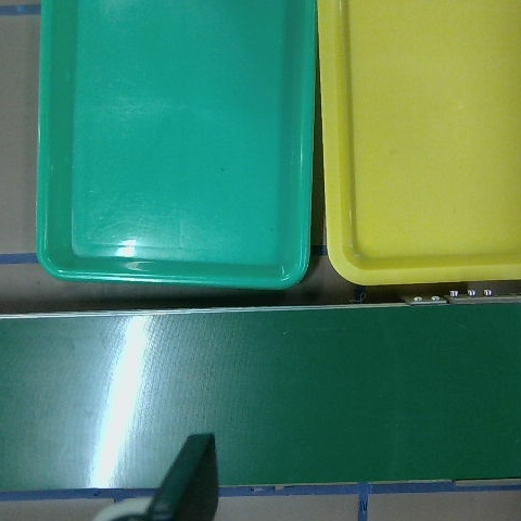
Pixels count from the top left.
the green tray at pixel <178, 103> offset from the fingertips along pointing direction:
33.7 cm
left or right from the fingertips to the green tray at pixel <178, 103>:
left
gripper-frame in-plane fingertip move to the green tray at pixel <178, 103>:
left by 15.7 cm and up by 17.8 cm
